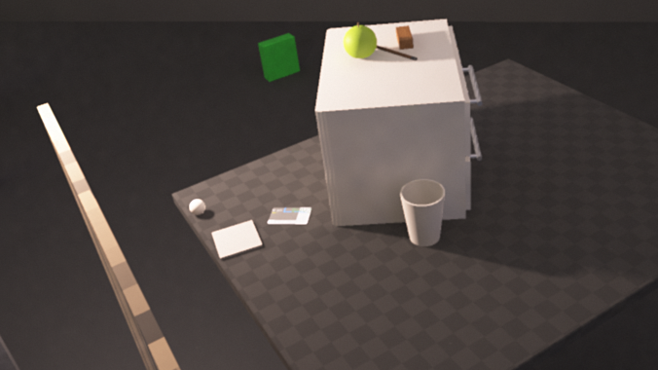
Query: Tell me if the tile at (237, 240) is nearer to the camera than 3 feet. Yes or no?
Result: No
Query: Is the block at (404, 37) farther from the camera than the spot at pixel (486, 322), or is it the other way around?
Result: block at (404, 37)
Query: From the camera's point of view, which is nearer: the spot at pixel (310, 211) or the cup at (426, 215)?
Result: cup at (426, 215)
